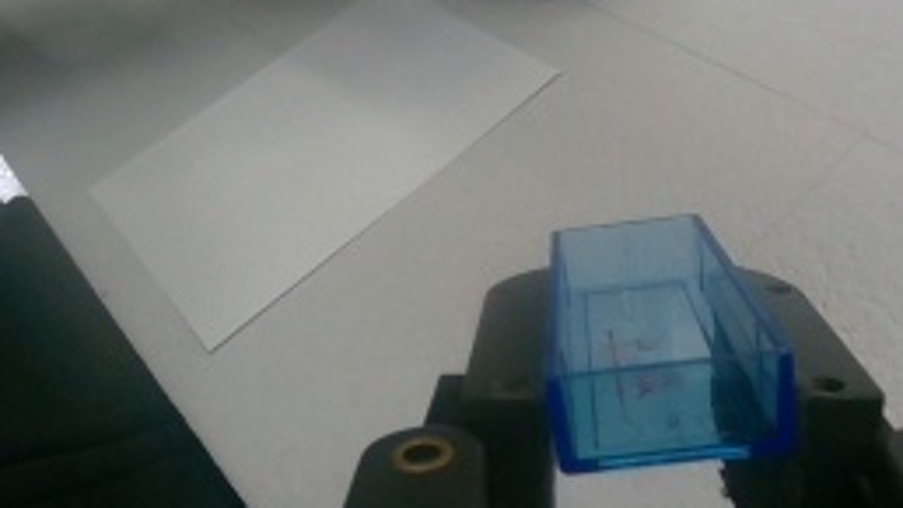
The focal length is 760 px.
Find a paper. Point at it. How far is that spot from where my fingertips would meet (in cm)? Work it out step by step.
Where the fingertips would meet: at (629, 334), depth ≈ 11.2 cm
Paper: at (267, 180), depth ≈ 26.7 cm
Forward = object depth − fingertip depth = 26.7 − 11.2 = 15.5 cm
Right of the fingertips ≈ -11.5 cm
Down from the fingertips ≈ -4.5 cm
Straight-line distance = √(forward² + right² + down²) = √(15.5² + (-11.5)² + (-4.5)²) = 19.8 cm
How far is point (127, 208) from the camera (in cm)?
27.3
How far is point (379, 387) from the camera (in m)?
0.212
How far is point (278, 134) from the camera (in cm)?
28.0
